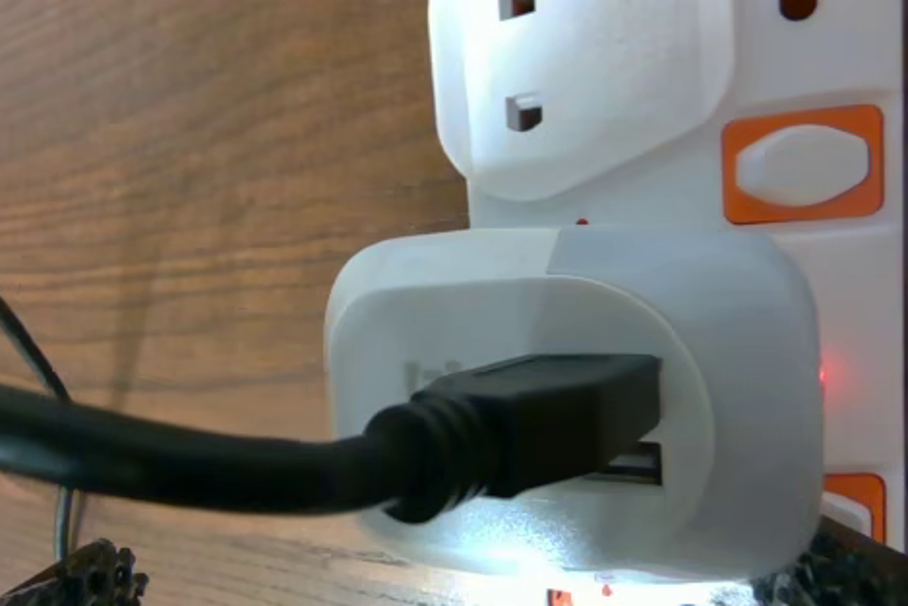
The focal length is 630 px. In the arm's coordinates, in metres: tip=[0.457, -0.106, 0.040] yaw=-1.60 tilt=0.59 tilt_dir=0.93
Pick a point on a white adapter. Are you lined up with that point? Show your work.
White adapter: at (455, 301)
Spot straight below the gripper: (416, 576)
Error right in the image ≈ 0.009 m
Error up in the image ≈ 0.042 m
Image right, in the arm's axes = (cos(yaw), sin(yaw)) = (cos(-1.60), sin(-1.60)) = (-0.029, -1.000)
Image up, in the arm's axes = (-sin(yaw), cos(yaw)) = (1.000, -0.029)
Move = error right × image right + error up × image up = 0.009 × (-0.029, -1.000) + 0.042 × (1.000, -0.029) = (0.042, -0.010) m
Goal = tip + move = (0.457, -0.106) + (0.042, -0.010) = (0.499, -0.116) m
Distance to move = √(0.042² + (-0.010)²) = 0.043 m
Lined up (within 0.02 m)? 0.043 ≥ 0.02, so no
